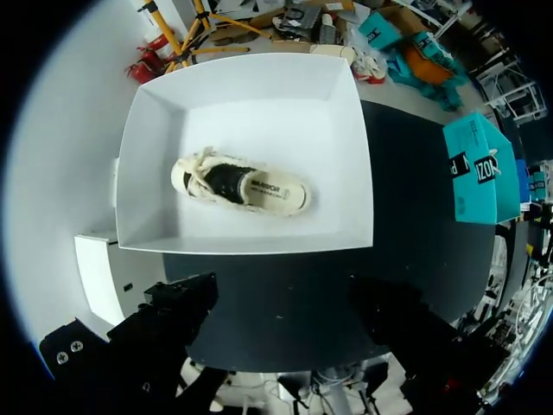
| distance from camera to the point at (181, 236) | 34.2 centimeters |
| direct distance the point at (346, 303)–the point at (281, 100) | 46.3 centimeters |
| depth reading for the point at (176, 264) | 34.3 centimeters |
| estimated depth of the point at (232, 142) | 34.2 centimeters |
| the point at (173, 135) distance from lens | 34.1 centimeters |
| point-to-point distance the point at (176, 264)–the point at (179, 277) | 3.1 centimeters |
